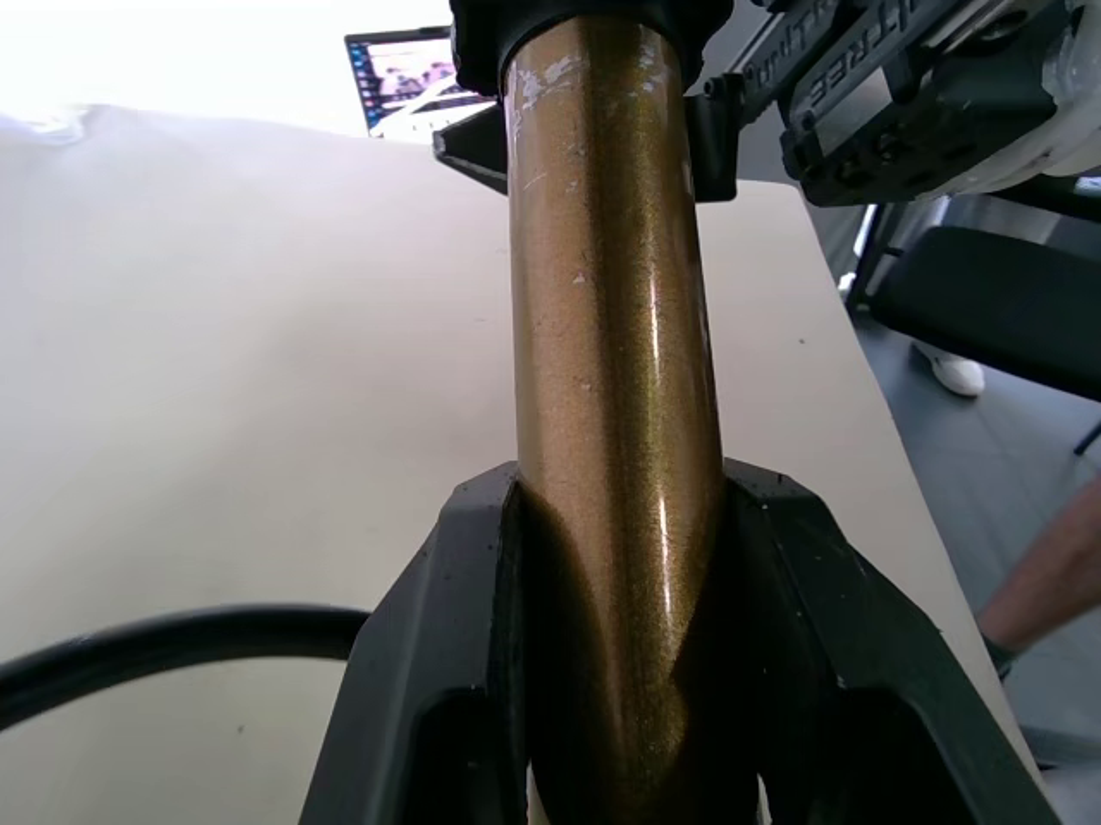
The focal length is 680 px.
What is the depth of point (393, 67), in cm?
77.6
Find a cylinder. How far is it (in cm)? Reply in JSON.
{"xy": [616, 420], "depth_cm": 8.0}
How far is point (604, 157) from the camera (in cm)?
9.2
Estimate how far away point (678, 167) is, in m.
0.10
